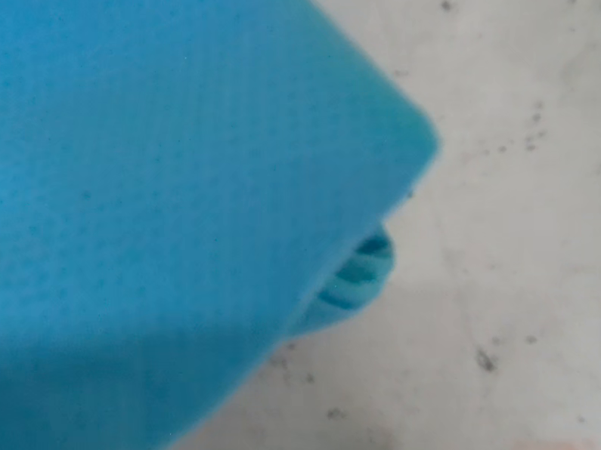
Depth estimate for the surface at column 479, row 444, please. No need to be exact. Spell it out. eleven centimetres
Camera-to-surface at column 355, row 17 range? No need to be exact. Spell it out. nine centimetres
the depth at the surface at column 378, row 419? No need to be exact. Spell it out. ten centimetres
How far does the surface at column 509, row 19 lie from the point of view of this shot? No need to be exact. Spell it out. ten centimetres
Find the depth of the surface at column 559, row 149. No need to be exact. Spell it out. ten centimetres
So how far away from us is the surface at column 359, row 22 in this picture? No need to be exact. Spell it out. nine centimetres
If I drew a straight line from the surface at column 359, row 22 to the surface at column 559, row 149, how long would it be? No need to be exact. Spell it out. four centimetres
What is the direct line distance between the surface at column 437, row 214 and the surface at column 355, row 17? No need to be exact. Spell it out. four centimetres
